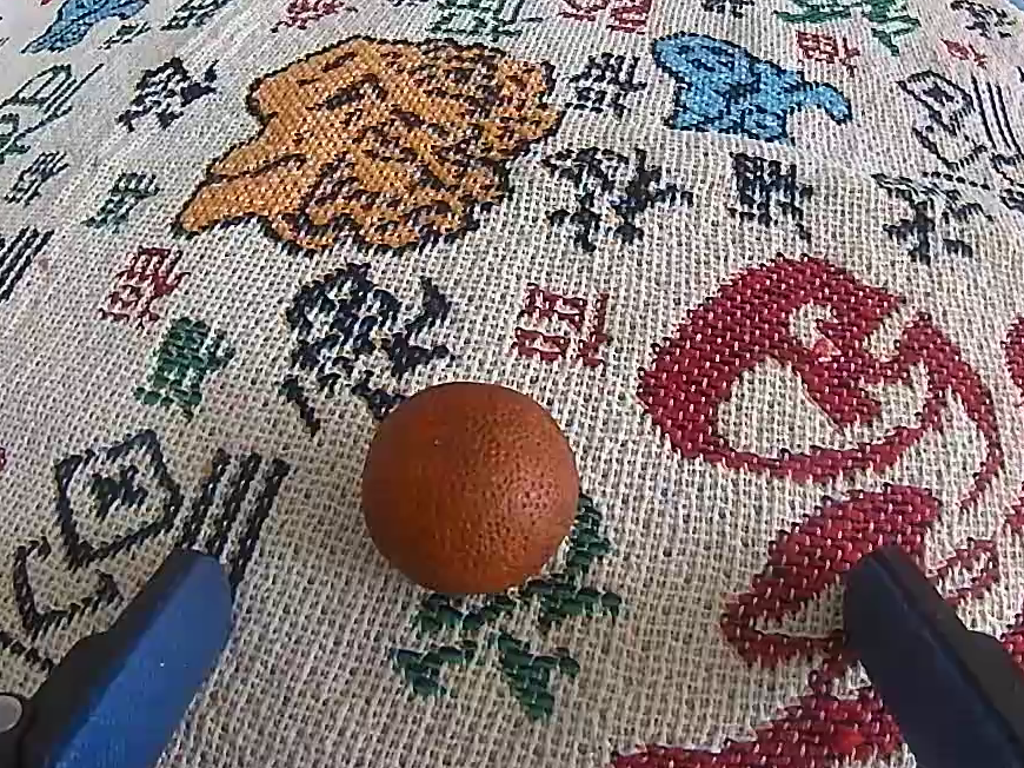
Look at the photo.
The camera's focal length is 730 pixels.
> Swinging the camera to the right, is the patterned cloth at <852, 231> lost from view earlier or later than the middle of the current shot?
later
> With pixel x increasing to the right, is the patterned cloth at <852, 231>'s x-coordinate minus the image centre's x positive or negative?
positive
